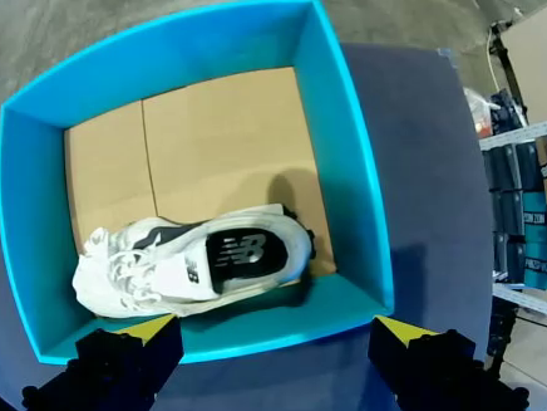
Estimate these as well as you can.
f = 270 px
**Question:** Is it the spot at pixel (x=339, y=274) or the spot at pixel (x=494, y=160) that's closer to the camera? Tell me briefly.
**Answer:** The spot at pixel (x=339, y=274) is in front.

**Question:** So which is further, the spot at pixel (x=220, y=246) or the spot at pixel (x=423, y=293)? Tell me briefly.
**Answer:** The spot at pixel (x=423, y=293).

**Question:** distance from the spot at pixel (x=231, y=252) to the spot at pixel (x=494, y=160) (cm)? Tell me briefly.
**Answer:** Straight line: 137.4 centimetres.

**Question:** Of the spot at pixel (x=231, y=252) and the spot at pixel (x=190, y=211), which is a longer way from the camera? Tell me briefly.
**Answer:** Probably the spot at pixel (x=190, y=211).

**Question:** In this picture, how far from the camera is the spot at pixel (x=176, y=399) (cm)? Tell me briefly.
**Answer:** It's roughly 30.7 centimetres from the lens.

